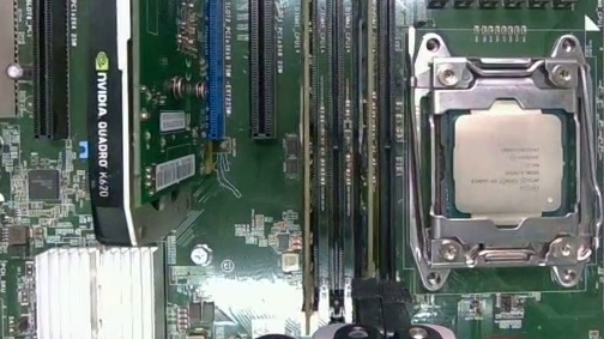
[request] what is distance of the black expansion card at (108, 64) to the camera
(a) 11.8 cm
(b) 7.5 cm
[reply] a
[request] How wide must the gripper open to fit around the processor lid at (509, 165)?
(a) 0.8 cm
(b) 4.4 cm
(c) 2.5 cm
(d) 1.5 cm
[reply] b
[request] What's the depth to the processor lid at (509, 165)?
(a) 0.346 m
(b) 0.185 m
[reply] b
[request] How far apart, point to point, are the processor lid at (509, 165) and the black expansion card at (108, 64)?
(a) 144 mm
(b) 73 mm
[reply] a
